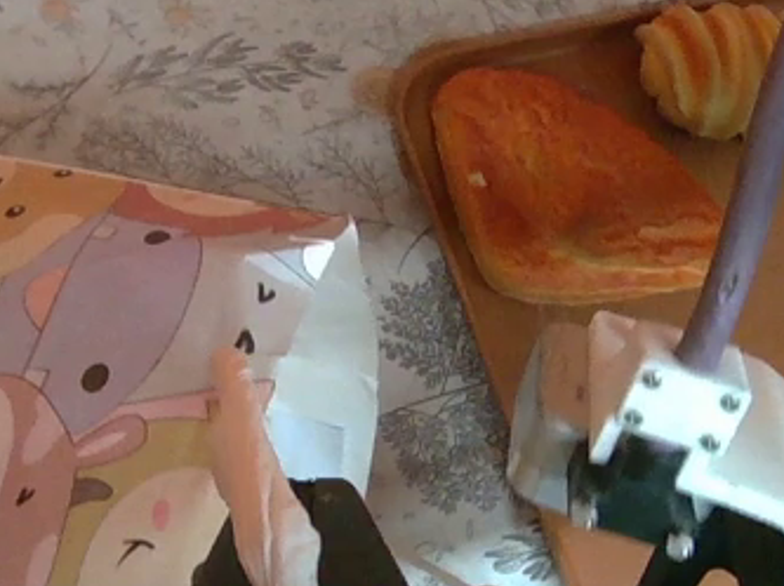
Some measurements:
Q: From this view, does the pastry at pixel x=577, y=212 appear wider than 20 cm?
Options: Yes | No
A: No
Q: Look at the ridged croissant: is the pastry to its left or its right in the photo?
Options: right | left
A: left
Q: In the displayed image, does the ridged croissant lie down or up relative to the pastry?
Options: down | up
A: up
